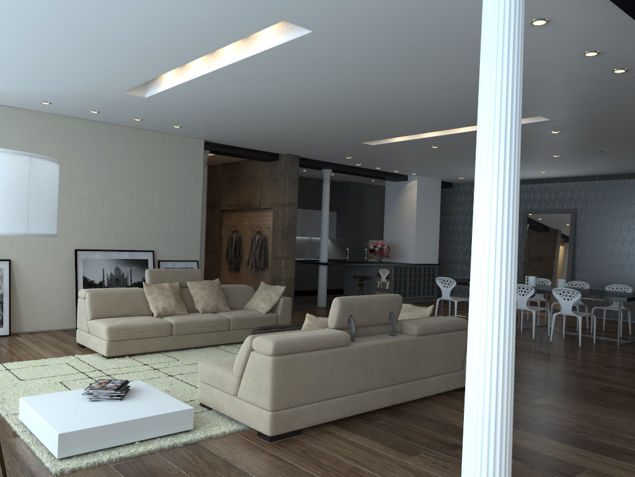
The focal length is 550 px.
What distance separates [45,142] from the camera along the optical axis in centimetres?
753

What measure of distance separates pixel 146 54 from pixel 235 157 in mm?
5403

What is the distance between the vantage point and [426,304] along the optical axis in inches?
504

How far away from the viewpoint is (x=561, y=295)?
823 cm

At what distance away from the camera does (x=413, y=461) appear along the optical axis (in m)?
3.53

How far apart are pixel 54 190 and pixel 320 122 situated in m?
5.25

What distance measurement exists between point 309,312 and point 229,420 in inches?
255

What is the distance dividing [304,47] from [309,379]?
268 centimetres

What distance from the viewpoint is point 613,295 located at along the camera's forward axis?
837 cm

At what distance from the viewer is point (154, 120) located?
7792 mm

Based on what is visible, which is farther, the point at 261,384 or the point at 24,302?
the point at 24,302

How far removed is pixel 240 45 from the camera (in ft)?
16.4

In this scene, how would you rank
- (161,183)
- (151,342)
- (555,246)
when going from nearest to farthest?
(151,342) → (161,183) → (555,246)

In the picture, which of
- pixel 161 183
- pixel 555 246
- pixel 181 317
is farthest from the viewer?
pixel 555 246

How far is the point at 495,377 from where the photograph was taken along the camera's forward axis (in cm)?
203

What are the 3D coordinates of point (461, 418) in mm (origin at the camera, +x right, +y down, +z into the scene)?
(1161, 1452, 4447)

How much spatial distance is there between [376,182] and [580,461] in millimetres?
11505

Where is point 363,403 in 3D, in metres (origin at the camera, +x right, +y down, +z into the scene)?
(0.36, 1.29, 4.32)

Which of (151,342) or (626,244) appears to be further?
(626,244)

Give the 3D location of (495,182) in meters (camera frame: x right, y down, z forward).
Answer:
(0.66, -0.21, 2.04)

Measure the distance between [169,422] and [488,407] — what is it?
2447mm

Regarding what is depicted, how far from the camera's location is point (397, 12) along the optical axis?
12.6 feet

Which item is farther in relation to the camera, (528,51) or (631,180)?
(631,180)
